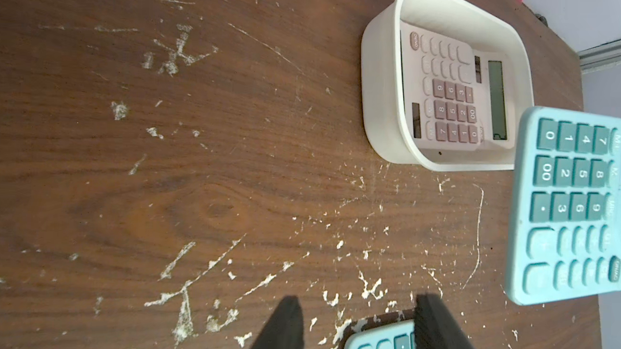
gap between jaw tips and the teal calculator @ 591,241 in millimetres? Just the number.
202
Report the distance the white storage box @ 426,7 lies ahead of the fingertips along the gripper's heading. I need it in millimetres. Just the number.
277
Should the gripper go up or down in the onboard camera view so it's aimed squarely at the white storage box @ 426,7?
up
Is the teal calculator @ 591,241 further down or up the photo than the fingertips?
up
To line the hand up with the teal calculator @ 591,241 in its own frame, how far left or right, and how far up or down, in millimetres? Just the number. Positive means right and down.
(160, 73)
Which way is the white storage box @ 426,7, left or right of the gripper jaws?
right
